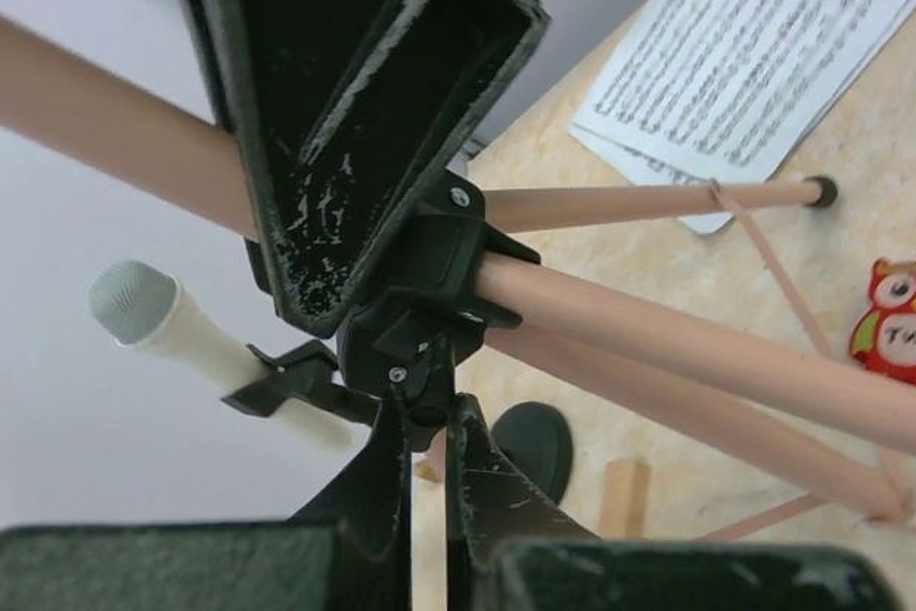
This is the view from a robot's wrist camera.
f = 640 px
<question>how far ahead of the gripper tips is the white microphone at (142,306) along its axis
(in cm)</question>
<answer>15.3 cm or so.</answer>
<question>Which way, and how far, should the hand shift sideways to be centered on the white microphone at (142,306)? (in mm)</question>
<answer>It comes to 162 mm to the left.</answer>
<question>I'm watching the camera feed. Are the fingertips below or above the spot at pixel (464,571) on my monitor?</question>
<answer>In the shot, the fingertips are above the spot at pixel (464,571).</answer>
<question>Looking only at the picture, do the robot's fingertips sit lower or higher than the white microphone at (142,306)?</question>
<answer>In the picture, the robot's fingertips appear lower than the white microphone at (142,306).</answer>
